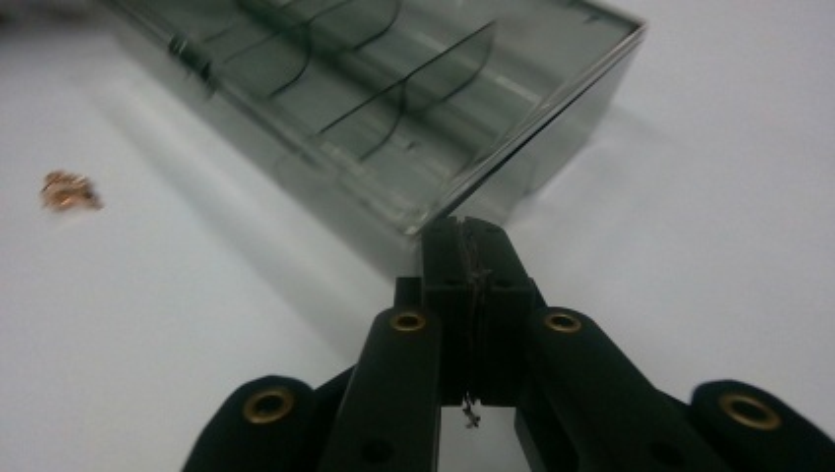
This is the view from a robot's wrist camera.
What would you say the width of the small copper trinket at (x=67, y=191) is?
1.8 centimetres
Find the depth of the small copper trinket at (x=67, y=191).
16.1 centimetres
